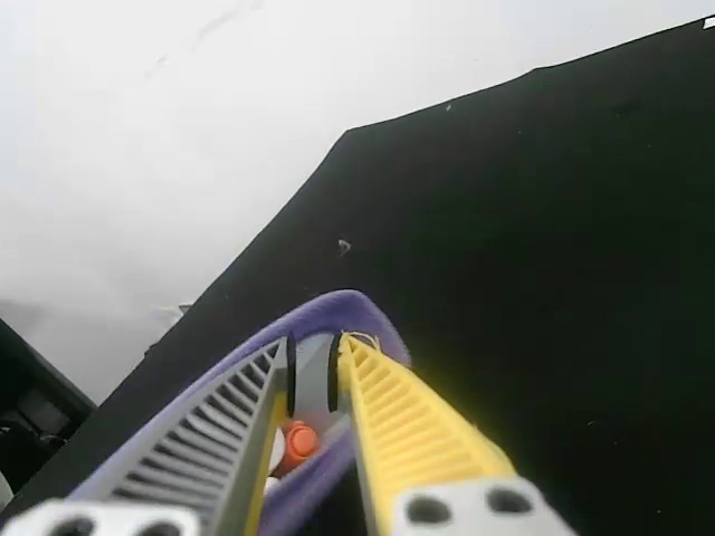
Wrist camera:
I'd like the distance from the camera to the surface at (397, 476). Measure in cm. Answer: approximately 8.4 centimeters
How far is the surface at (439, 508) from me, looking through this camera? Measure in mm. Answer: approximately 75 millimeters
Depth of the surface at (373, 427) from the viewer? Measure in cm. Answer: approximately 9.8 centimeters
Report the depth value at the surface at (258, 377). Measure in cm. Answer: approximately 11.2 centimeters
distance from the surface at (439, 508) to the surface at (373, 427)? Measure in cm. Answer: approximately 2.5 centimeters
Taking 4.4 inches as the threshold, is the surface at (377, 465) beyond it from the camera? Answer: no
